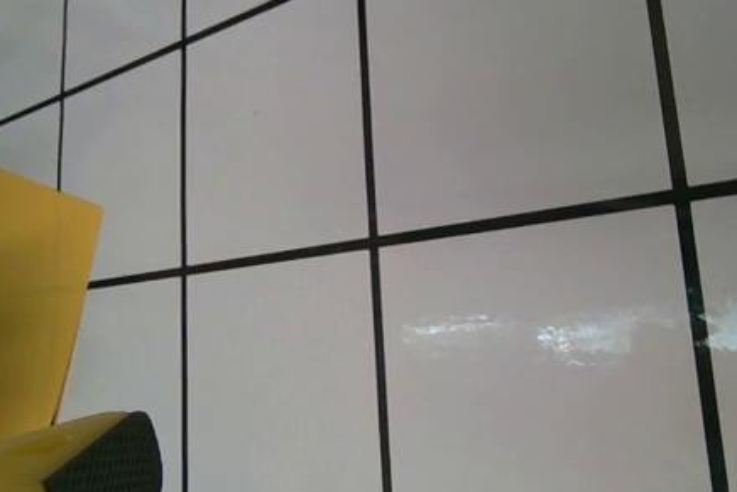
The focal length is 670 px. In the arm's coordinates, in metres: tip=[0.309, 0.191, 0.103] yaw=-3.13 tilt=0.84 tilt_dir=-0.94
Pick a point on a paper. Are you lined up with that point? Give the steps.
Paper: at (4, 291)
Going straight down, the gripper lands at: (654, 387)
Error right in the picture ≈ -0.340 m
Error up in the picture ≈ 0.038 m
Picture right, in the arm's axes = (cos(yaw), sin(yaw)) = (cos(-3.13), sin(-3.13)) = (-1.000, -0.012)
Picture up, in the arm's axes = (-sin(yaw), cos(yaw)) = (0.012, -1.000)
Move = error right · picture right + error up · picture up = -0.340 · (-1.000, -0.012) + 0.038 · (0.012, -1.000) = (0.340, -0.034) m
New position = tip + move = (0.309, 0.191) + (0.340, -0.034) = (0.649, 0.157) m
Distance to move = √(0.340² + (-0.034)²) = 0.342 m
Lined up (within 0.02 m)? 0.342 ≥ 0.02, so no
